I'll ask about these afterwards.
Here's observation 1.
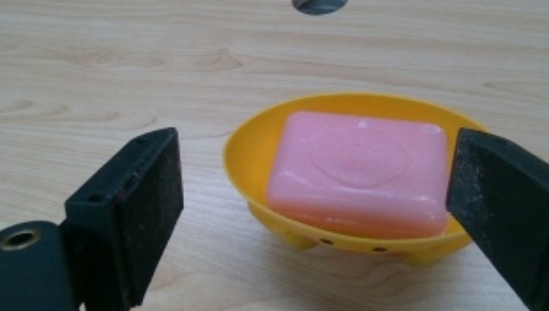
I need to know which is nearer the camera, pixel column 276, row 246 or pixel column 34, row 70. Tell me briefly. Looks like pixel column 276, row 246.
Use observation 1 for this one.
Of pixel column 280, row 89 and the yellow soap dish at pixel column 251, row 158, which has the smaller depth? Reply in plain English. Looks like the yellow soap dish at pixel column 251, row 158.
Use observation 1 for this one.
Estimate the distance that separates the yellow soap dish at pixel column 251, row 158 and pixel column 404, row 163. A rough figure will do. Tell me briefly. Straight line: 7 centimetres.
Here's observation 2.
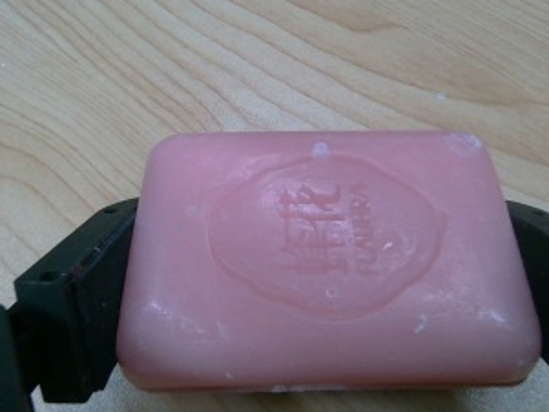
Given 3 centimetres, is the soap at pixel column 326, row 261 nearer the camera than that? nope
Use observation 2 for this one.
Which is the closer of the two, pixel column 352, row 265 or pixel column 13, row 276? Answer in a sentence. That's pixel column 352, row 265.
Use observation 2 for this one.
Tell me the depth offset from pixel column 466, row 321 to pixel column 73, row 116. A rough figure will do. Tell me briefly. Close to 6 centimetres.
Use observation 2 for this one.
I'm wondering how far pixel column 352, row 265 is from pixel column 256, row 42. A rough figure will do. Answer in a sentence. The distance is about 10 centimetres.
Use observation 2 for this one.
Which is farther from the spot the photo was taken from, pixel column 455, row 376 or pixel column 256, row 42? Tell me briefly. Farther: pixel column 256, row 42
